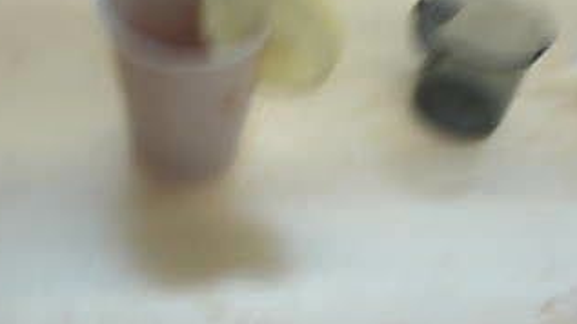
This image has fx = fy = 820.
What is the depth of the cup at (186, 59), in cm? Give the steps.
Real size ≈ 6.3 cm
Opposite edges: (119, 77), (265, 39)
Size in the image = √((265 - 119)² + (77 - 39)²) = 151 px
Distance from the camera = focal length × real size / size in the image = 820 × 6.3 / 151 = 34.2 cm
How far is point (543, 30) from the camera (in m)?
0.402
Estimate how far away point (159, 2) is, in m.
0.369
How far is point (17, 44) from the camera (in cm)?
43.7
